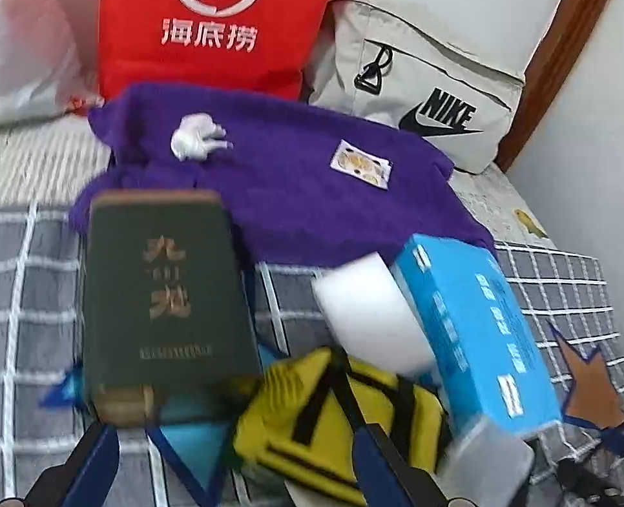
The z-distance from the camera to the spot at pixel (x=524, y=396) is 217mm.
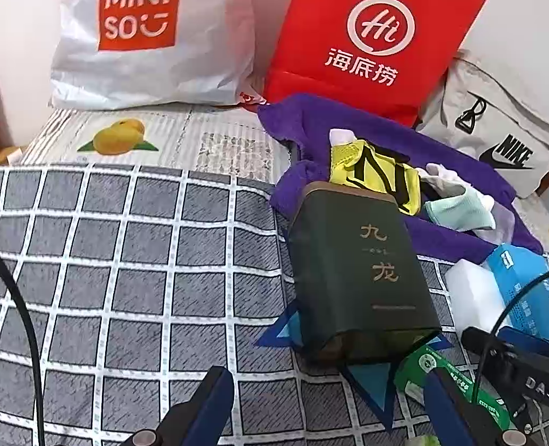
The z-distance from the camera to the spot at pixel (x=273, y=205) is 280mm.
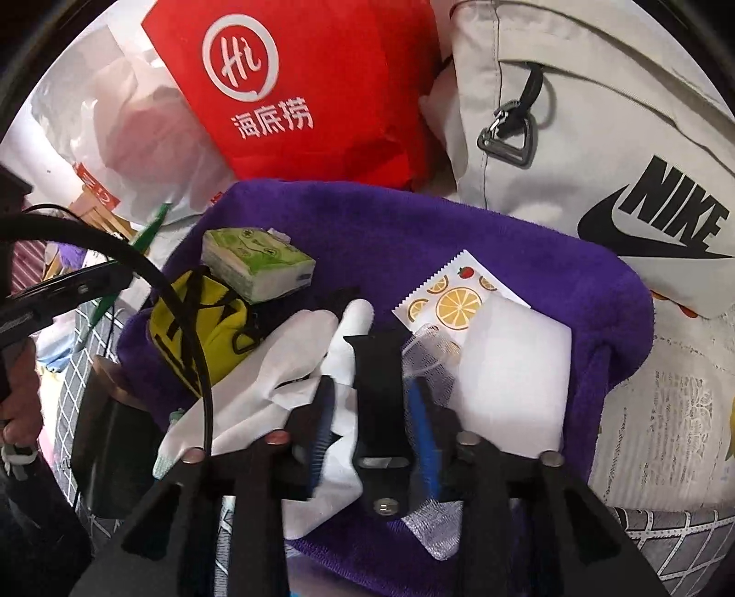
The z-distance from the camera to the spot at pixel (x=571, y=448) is 93mm.
